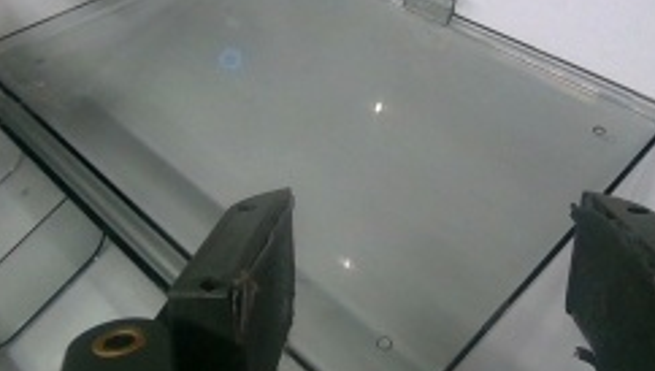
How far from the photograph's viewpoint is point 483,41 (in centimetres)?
19.7

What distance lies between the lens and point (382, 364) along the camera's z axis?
15.1 centimetres

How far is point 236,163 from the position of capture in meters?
0.200

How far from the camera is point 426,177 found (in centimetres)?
17.7

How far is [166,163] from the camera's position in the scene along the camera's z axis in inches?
8.23

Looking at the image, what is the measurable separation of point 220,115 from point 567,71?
0.118 meters

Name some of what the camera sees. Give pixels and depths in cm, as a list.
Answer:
- lid (345, 115): 19.8 cm

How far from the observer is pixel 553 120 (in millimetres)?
174

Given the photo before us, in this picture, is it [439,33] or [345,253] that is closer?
[345,253]

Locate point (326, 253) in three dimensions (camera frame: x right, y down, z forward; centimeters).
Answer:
(0.0, 2.0, 17.3)

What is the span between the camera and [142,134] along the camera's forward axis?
22.0 cm

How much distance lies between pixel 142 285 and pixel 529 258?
0.115 metres

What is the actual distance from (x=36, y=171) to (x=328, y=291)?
125 mm

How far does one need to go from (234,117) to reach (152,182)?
36mm

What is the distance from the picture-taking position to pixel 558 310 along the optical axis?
0.477 feet

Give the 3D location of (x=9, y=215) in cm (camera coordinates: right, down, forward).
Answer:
(-11.2, 1.1, 21.6)

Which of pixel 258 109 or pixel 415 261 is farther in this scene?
pixel 258 109
